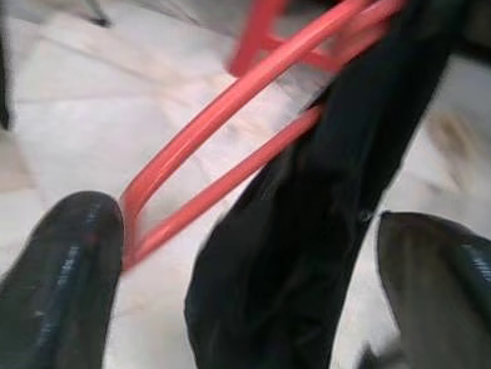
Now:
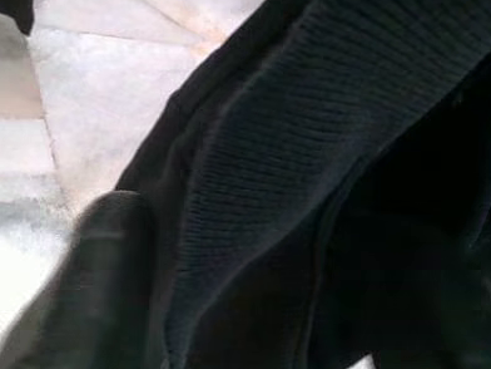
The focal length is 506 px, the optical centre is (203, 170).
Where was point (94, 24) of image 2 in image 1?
[63, 91]
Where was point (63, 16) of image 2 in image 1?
[34, 90]
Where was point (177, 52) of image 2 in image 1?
[143, 100]
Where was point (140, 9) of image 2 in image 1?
[102, 68]
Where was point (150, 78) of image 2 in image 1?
[123, 130]
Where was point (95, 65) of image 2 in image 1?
[72, 129]
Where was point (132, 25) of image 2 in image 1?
[97, 85]
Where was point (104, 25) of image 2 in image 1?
[72, 90]
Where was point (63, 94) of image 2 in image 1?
[47, 161]
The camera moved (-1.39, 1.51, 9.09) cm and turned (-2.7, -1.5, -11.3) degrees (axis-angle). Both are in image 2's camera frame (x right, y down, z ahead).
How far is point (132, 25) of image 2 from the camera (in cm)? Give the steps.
Match in image 1: (97, 85)
Lens distortion: small
With the camera's turn undone = (97, 85) rotated by (2.7, 1.5, 11.3) degrees = (131, 43)
Parallax in y = 43 - 25 = 18 px
Pixels from centre = 43 - 170 = -127 px
Depth = (focal length · move down - pixels from centre · move ahead) / parallax = (506 · 1.51 - (-127) · 9.09) / 18 = (764.06 - (-1154.43)) / 18 = 1918.49 / 18 = 106.6 cm
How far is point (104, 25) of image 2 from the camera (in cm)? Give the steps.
Match in image 1: (72, 90)
Lens distortion: small
With the camera's turn undone = (72, 90) rotated by (2.7, 1.5, 11.3) degrees = (105, 43)
Parallax in y = 43 - 25 = 18 px
Pixels from centre = 43 - 170 = -127 px
Depth = (focal length · move down - pixels from centre · move ahead) / parallax = (506 · 1.51 - (-127) · 9.09) / 18 = (764.06 - (-1154.43)) / 18 = 1918.49 / 18 = 106.6 cm
